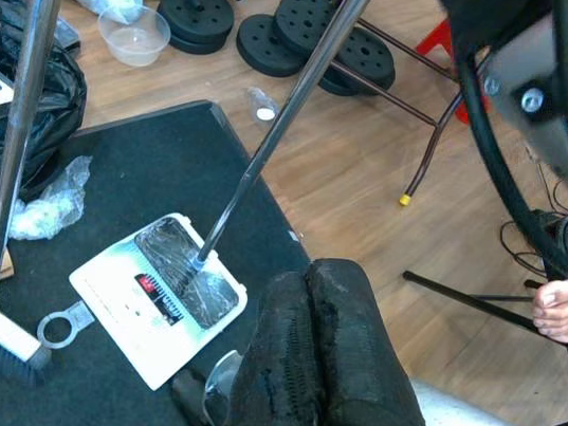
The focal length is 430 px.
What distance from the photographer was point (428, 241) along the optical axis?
1.12 m

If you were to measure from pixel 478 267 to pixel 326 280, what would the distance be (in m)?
1.18

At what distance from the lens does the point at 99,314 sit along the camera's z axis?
0.75m

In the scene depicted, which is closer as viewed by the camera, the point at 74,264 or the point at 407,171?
the point at 74,264

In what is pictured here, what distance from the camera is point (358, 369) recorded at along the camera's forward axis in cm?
6.4

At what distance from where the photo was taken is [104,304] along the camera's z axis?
2.495 ft

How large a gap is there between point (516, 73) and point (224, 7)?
105.2 cm

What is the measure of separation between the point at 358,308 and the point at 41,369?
75.0cm

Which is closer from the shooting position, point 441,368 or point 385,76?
point 441,368

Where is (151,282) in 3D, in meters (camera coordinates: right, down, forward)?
(-0.246, 0.131, 0.801)

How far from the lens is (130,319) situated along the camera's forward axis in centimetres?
76.6

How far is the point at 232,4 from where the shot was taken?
120.0 centimetres

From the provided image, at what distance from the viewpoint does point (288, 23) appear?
1.16 metres

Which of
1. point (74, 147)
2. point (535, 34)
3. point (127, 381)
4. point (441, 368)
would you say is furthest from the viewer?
point (441, 368)

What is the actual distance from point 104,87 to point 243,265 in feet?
1.67

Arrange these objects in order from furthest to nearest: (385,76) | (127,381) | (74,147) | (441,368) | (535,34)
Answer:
(385,76), (441,368), (74,147), (127,381), (535,34)

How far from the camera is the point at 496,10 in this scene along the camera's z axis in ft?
0.61

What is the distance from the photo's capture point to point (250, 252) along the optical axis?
3.033ft

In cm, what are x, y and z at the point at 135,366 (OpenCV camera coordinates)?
(-25.6, 26.7, 74.0)

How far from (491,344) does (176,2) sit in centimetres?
115.2

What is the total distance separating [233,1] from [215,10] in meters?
0.15

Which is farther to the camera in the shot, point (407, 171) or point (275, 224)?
point (407, 171)

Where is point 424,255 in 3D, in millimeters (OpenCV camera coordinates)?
(365, 109, 1096)
